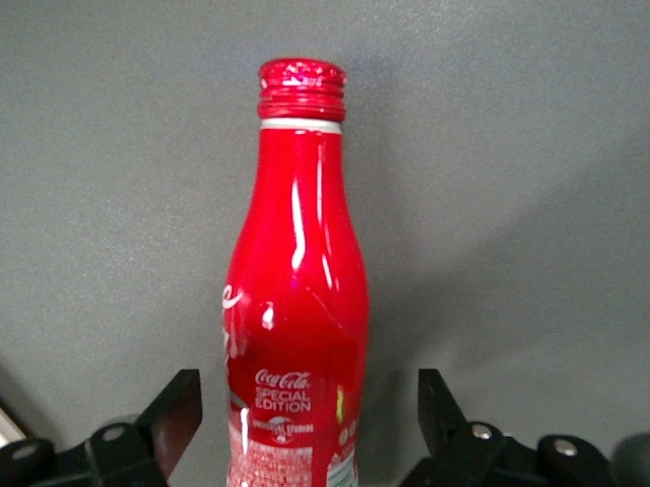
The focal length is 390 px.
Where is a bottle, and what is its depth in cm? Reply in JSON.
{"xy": [296, 325], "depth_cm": 11.4}
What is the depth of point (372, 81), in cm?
14.5
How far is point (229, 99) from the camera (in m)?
0.150
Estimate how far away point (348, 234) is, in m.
0.128
